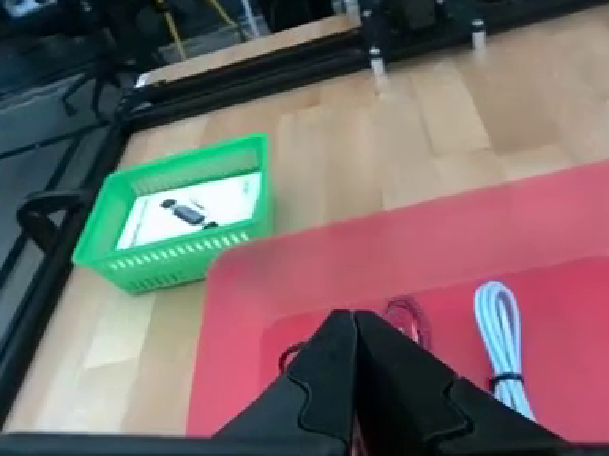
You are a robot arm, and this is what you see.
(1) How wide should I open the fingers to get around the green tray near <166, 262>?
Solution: about 153 mm
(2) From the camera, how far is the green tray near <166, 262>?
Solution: about 381 mm
